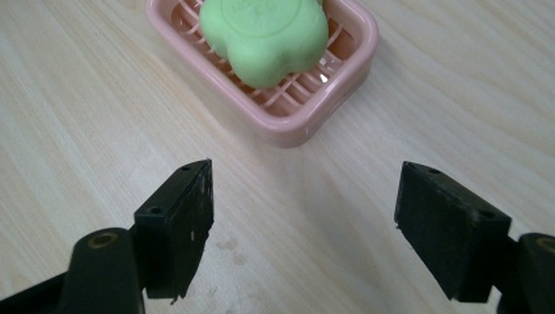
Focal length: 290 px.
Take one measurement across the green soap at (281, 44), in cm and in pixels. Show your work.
Physical size ≈ 5.7 cm
Edges: (210, 44), (325, 44)
Apparent size = 325 − 210 = 115 px
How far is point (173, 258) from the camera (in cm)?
6.7
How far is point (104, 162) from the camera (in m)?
0.185
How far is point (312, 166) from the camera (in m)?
0.171
